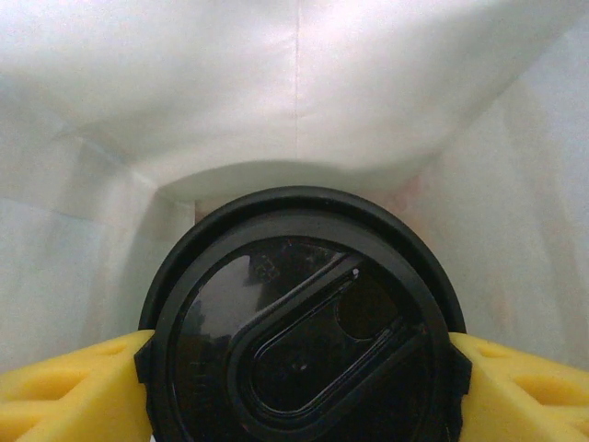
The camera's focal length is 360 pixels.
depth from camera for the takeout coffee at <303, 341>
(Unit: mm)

84 millimetres.

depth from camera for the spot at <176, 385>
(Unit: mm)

82 millimetres.

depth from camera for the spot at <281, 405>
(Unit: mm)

83 millimetres.

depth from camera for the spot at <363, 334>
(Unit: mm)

85 millimetres.

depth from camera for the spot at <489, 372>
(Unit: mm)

68 millimetres.

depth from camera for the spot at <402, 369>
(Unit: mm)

81 millimetres.

